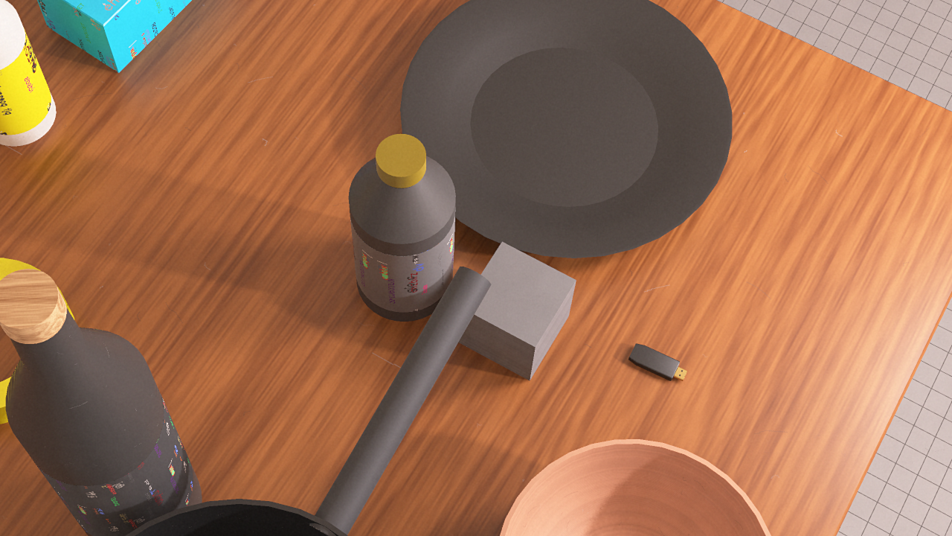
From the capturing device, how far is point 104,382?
28.13 inches

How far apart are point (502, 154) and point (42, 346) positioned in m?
0.451

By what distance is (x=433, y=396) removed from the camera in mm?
955

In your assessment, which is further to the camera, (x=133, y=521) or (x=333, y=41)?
(x=333, y=41)

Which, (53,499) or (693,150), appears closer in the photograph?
(53,499)

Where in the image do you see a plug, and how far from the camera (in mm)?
[657, 362], 965 mm

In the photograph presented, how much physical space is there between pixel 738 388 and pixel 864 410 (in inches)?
3.34

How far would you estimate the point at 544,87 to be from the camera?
3.495ft

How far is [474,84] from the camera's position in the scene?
106.2 centimetres

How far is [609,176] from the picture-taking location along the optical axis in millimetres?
1032

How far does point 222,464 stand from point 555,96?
36.4 centimetres

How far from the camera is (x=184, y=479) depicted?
85.2 cm

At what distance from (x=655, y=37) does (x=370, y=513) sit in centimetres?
41.8

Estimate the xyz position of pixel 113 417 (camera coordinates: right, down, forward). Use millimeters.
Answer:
(-184, 76, 725)

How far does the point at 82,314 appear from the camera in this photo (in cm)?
97.4

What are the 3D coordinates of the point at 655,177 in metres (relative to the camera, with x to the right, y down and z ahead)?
(0.129, -0.065, 1.029)

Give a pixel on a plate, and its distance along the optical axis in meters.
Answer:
(570, 121), 1.052 meters

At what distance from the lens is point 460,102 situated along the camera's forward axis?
3.456 ft
